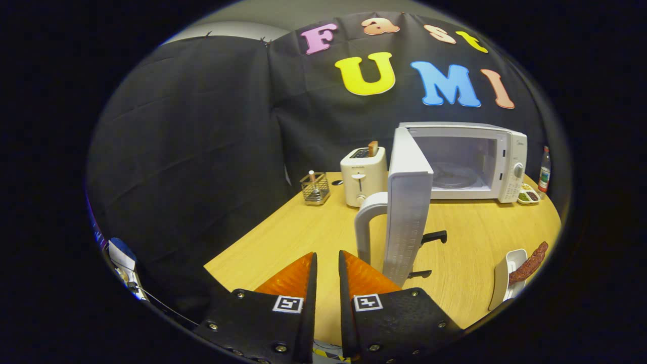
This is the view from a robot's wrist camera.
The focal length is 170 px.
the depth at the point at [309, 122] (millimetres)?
868 millimeters

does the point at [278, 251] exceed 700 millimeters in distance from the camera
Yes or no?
no

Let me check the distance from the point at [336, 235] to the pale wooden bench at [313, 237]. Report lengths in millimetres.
61 millimeters

